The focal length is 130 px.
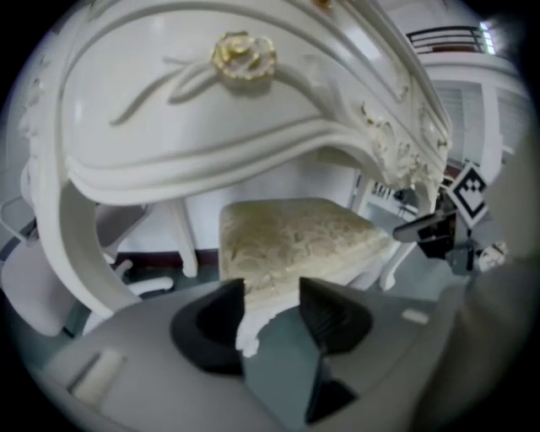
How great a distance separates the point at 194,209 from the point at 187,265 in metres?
0.33

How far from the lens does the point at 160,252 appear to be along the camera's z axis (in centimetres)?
62.4

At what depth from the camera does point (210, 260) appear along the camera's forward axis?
2.353 ft

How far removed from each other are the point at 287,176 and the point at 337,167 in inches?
10.97

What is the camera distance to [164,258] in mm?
640

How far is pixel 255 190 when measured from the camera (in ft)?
1.86

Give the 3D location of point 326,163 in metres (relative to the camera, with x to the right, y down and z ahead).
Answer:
(0.262, -0.256, 0.549)

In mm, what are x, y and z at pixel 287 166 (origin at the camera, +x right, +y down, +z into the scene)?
(71, -217, 522)

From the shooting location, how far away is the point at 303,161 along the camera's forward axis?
1.711 feet

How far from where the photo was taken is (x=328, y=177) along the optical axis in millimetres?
600

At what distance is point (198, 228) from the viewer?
2.123 ft

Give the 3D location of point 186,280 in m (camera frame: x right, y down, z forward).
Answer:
(-0.454, 0.341, 0.566)

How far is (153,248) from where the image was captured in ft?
1.97

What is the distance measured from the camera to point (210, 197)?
57.0 cm

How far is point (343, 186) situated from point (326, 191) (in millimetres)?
115
